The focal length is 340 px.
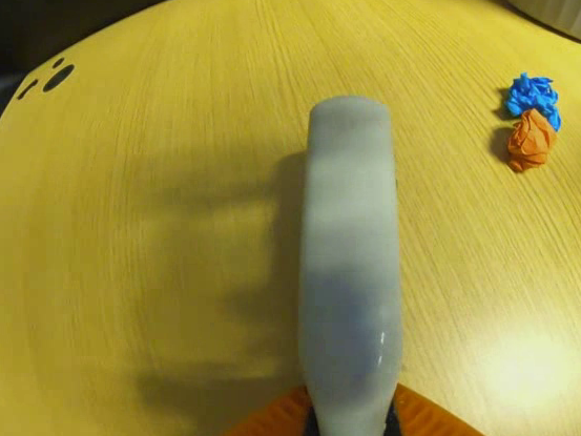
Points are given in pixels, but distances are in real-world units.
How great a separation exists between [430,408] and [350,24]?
304mm

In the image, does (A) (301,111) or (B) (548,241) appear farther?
(A) (301,111)

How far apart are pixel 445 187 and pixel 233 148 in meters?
0.122

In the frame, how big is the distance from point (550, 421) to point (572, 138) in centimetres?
19.2

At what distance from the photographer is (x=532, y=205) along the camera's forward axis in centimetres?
14.2

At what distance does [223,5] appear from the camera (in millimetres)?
300

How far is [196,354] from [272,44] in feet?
0.827

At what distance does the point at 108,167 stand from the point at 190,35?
0.177 m

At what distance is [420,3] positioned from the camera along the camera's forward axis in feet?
0.811

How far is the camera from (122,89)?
10.04 inches

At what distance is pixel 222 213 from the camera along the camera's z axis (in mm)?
174

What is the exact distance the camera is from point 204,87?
228 millimetres

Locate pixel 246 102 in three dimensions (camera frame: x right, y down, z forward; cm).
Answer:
(-3.1, -8.7, 21.0)

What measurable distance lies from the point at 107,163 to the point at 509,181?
25.6cm

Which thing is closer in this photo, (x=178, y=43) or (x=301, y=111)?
(x=301, y=111)

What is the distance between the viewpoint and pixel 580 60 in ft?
0.606

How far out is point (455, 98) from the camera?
18.3 centimetres

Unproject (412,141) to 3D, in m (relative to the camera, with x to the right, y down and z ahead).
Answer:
(0.066, -0.049, 0.173)

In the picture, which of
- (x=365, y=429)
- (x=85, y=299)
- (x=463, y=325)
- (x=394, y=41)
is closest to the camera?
(x=365, y=429)

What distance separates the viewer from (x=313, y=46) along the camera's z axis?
230 mm

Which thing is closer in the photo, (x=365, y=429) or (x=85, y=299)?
(x=365, y=429)

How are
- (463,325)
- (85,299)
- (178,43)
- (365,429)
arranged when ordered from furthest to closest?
(178,43) → (85,299) → (463,325) → (365,429)

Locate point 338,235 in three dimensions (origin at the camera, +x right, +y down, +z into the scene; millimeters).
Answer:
(17, 7, 116)
